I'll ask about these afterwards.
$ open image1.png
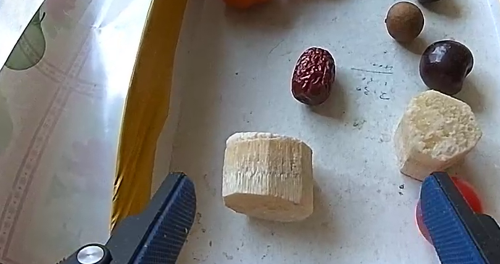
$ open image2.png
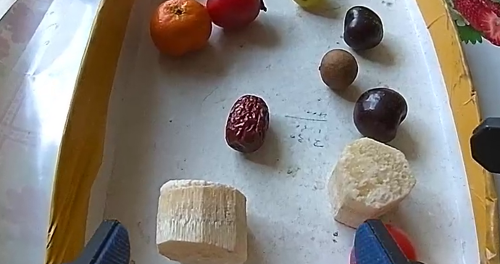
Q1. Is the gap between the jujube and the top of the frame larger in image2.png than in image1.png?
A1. Yes

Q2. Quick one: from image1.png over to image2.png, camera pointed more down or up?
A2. Up

